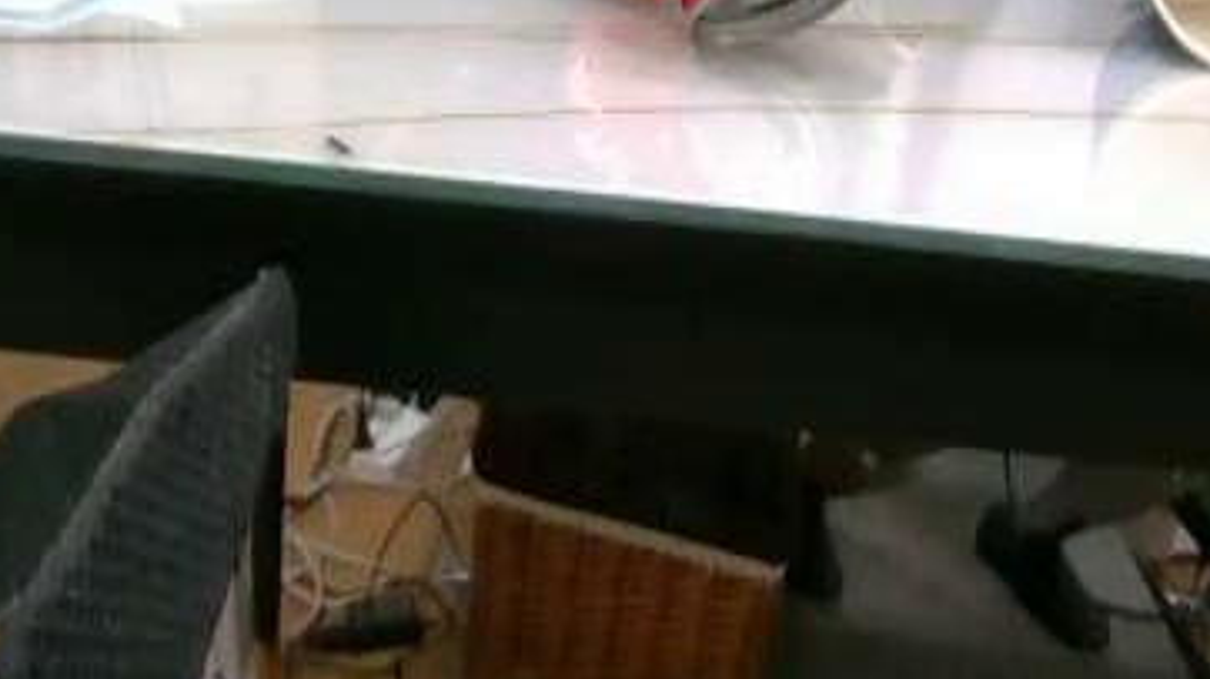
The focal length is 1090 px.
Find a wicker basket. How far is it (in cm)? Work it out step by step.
Pixel: (636, 630)
Edges: (475, 586), (765, 668)
Apparent size = √((765 − 475)² + (668 − 586)²) = 301 px
True size ≈ 28.9 cm
Depth = focal length × true size / apparent size = 1090 × 28.9 / 301 = 104.7 cm
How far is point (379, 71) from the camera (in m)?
0.30
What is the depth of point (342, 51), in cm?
30.8
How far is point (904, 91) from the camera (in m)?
0.33
